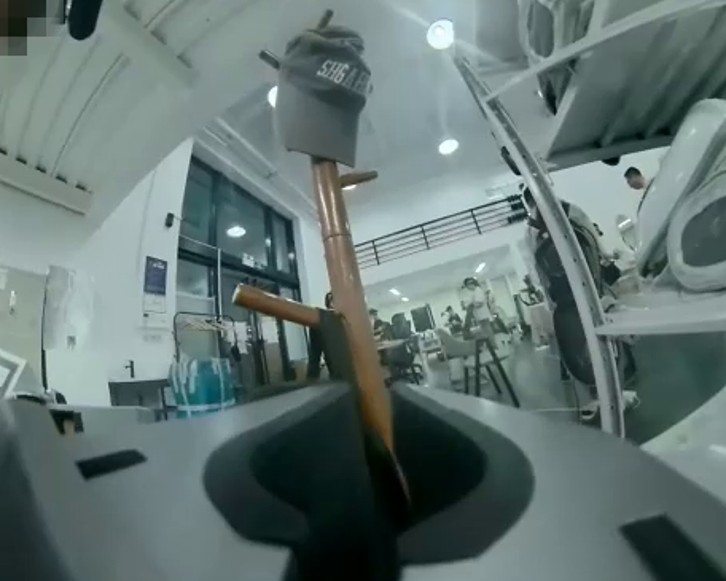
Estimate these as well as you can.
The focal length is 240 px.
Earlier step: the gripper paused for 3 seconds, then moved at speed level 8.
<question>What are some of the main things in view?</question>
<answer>Cap, wooden stand, windows, chairs, metal shelf, ceiling lights, people</answer>
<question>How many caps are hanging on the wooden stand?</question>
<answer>There is one cap on the stand.</answer>
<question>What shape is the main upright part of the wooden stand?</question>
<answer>A long, round pole</answer>
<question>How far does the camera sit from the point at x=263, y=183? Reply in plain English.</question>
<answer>Looking through the camera, the point at x=263, y=183 is about 472.3 centimetres away.</answer>
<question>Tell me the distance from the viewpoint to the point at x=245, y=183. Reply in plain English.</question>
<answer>The distance between the lens and the point at x=245, y=183 is 444.5 centimetres.</answer>
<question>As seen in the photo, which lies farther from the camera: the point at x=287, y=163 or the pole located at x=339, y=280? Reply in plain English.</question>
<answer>In this photo, of the point at x=287, y=163 and the pole located at x=339, y=280, the more distant one is the point at x=287, y=163.</answer>
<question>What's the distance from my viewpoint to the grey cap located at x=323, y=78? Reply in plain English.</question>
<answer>The distance from the camera to the grey cap located at x=323, y=78 is 22.0 centimetres.</answer>
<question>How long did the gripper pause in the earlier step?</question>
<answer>3 seconds</answer>
